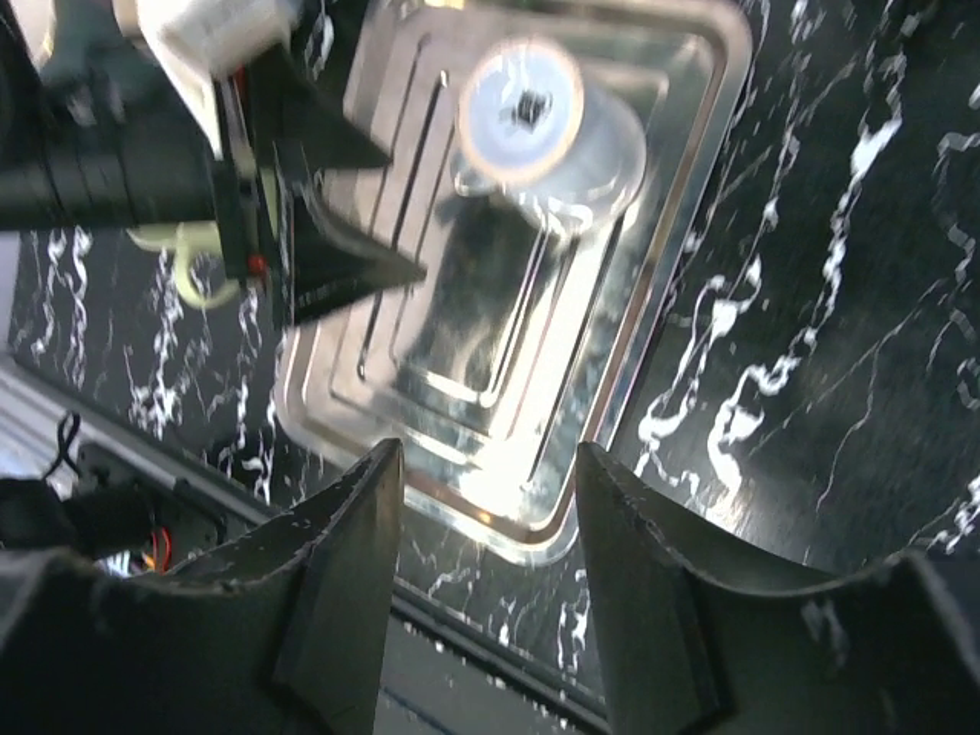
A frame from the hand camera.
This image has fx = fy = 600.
The mug located at (548, 138) sits on which side of the fingers, left or right?
right
Which way is the metal tray located at (501, 363) from the fingertips, left or right, and how far?
0.6 cm right
Along the approach direction, how far is the mug located at (548, 138) past the fingertips?
approximately 17.9 cm
If I'm looking through this camera, how far away is the metal tray located at (501, 363)?
approximately 39.6 cm
